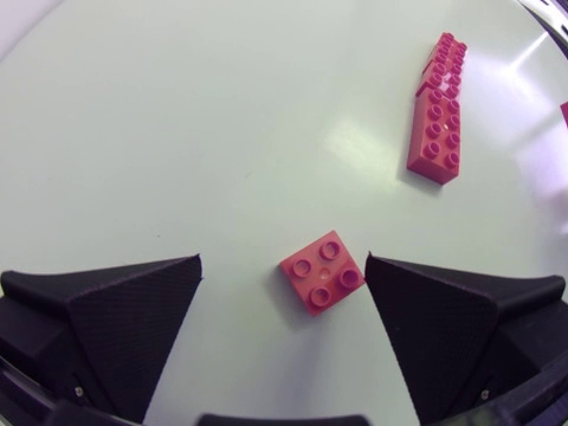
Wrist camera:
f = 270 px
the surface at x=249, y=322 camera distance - 13.4 cm
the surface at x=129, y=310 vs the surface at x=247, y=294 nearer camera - the surface at x=129, y=310
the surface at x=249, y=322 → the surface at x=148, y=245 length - 7.1 cm
